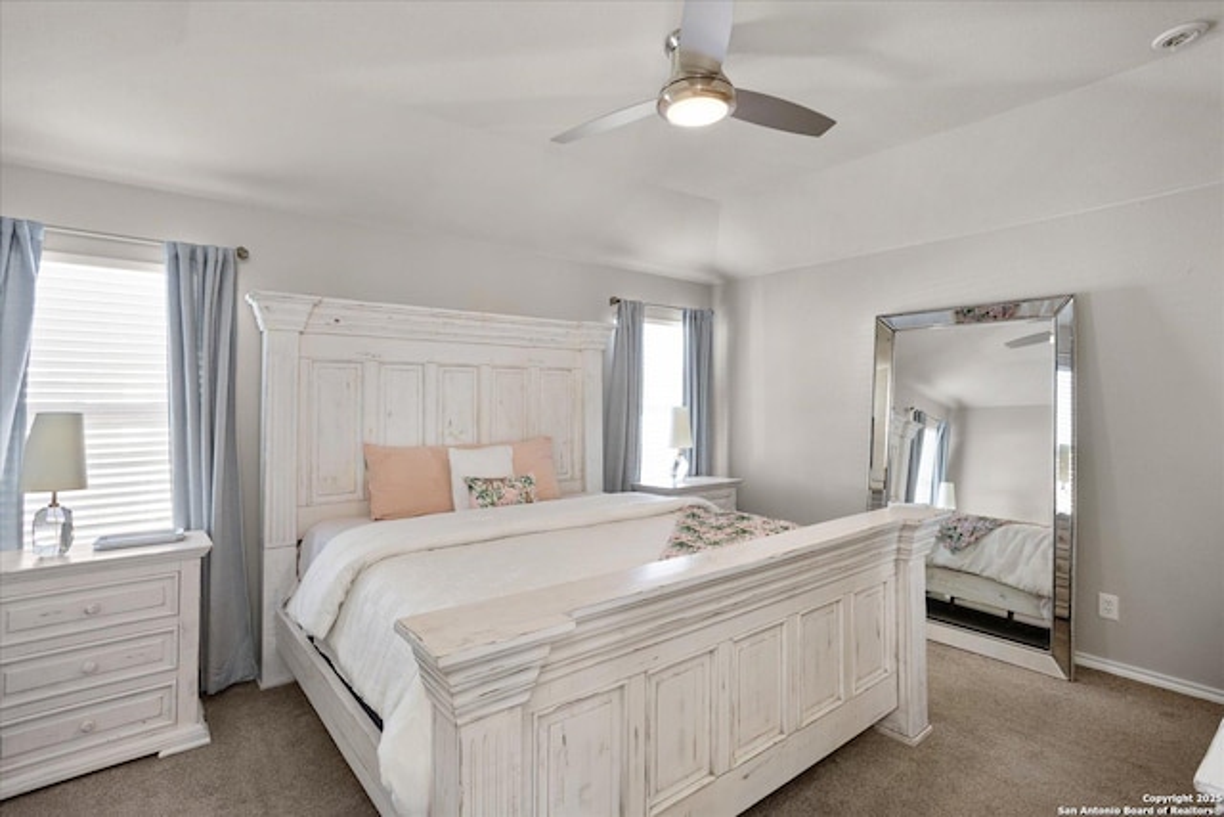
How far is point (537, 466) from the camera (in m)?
3.58
